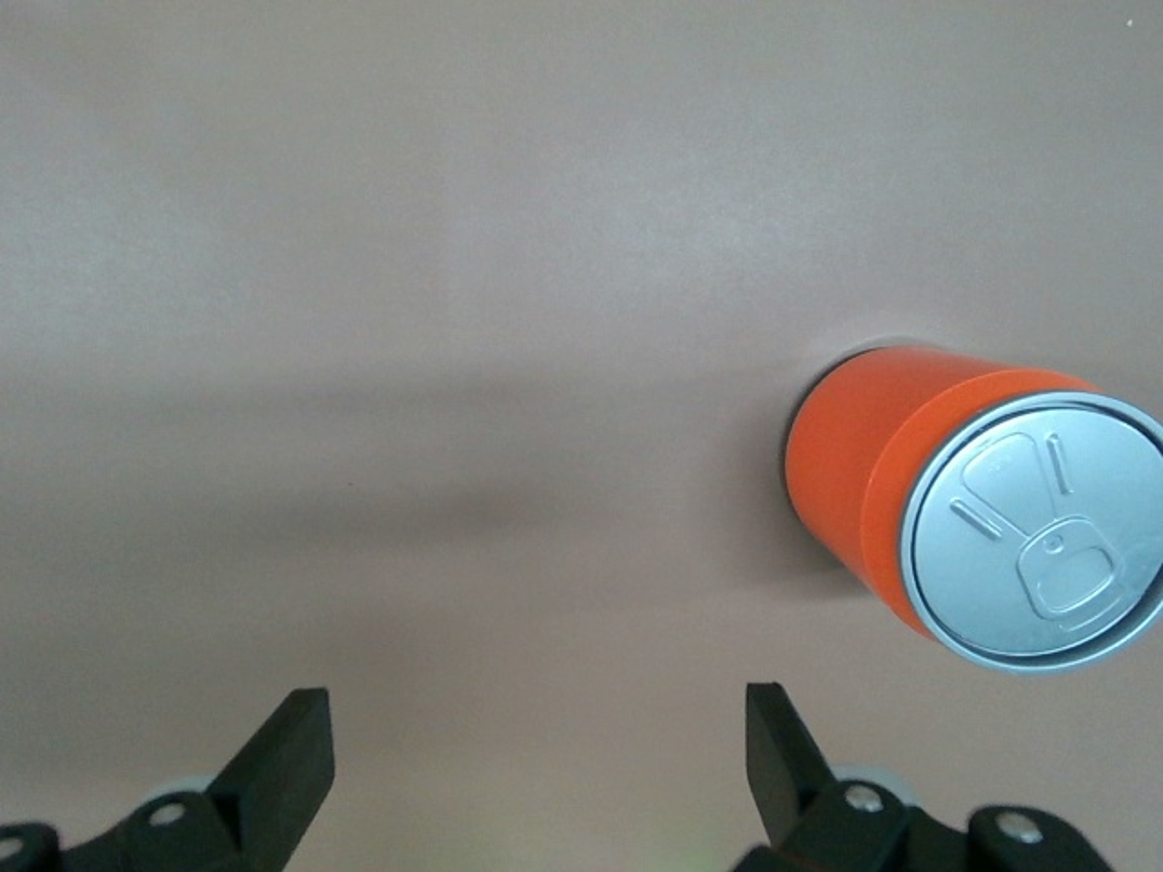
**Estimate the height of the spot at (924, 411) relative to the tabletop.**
167 millimetres

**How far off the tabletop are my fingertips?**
420 millimetres

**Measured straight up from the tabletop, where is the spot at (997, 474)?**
202 millimetres

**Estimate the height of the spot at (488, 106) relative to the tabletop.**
0 millimetres

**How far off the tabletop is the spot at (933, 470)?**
201 millimetres

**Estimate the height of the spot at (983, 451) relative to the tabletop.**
201 millimetres

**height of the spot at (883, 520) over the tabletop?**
182 millimetres

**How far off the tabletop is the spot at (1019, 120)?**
0 millimetres

